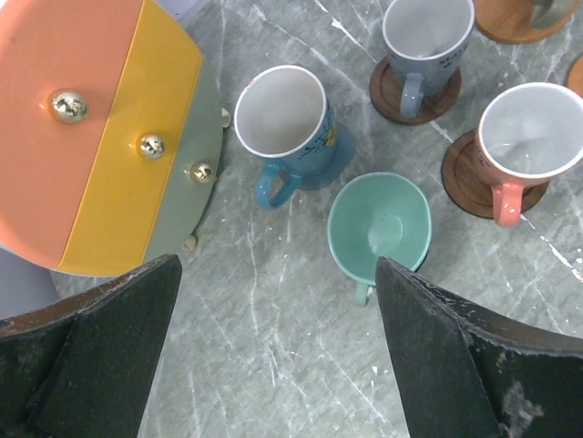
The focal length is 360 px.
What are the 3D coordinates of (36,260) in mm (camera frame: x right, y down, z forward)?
(-175, 27, 243)

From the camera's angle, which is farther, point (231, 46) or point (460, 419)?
point (231, 46)

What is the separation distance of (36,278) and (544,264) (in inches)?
24.63

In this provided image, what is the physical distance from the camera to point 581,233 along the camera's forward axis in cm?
30.4

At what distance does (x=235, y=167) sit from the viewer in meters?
0.42

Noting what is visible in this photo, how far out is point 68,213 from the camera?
0.25 m

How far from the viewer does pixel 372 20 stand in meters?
0.40

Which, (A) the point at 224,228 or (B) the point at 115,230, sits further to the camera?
(A) the point at 224,228

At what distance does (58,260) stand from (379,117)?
0.32 meters

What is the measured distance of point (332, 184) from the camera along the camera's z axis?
1.257 feet

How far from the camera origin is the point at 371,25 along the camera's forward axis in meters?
0.40

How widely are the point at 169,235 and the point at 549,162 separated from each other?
34.1 cm

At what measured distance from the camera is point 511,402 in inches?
2.52

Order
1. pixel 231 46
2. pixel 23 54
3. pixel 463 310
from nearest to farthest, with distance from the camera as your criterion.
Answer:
pixel 463 310
pixel 23 54
pixel 231 46

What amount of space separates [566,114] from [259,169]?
285 millimetres

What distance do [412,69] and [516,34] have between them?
13.8 centimetres

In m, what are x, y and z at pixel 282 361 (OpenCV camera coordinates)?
(-0.008, 0.146, 0.370)

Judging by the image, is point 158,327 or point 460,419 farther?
point 158,327

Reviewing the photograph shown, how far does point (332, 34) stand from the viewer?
412 mm

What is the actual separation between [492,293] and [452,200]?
92mm

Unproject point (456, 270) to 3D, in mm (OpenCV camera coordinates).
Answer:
(155, 46, 331)

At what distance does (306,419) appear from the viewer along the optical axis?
353mm

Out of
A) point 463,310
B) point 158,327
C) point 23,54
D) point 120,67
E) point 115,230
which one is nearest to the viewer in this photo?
point 463,310
